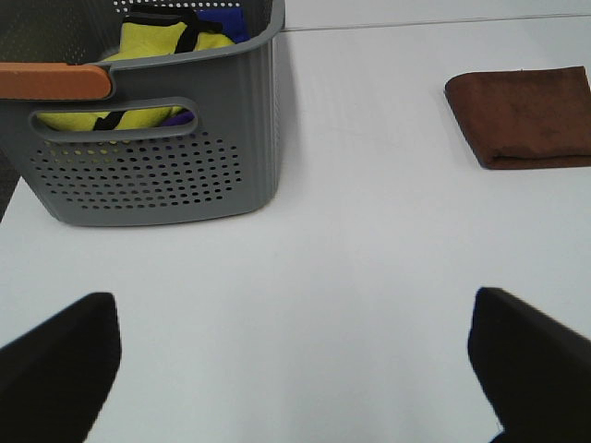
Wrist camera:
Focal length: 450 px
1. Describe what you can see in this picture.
A grey laundry basket with small holes in its sides stands on a white surface, holding yellow, black and dark blue or purple fabric. A folded brown cloth lies at the upper right. The dark tips of the gripper show at the lower left and lower right.
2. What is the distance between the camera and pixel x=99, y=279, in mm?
402 millimeters
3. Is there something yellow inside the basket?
Yes, there is.
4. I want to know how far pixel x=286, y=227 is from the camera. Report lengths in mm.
431 millimeters
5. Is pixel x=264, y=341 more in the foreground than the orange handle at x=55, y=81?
no
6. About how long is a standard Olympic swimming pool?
About 50 metres.
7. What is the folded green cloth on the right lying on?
The folded cloth is brown, not green, and it lies on a white surface.
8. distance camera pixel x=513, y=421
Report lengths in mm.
102 millimeters
